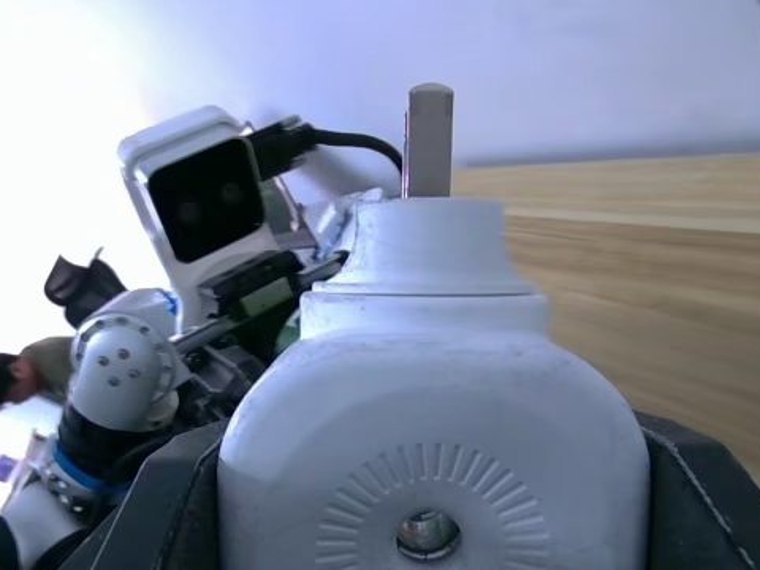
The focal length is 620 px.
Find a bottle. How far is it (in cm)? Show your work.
Pixel: (434, 474)
Edge pixels: (219, 467), (646, 475)
Apparent size = sqrt((646 - 219)^2 + (475 - 467)^2) = 427 px
Actual size: about 5.5 cm
Distance = focal length * actual size / apparent size = 620 * 5.5 / 427 = 8.0 cm
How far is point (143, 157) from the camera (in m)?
0.210
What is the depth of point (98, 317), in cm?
31.3
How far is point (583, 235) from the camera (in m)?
0.476
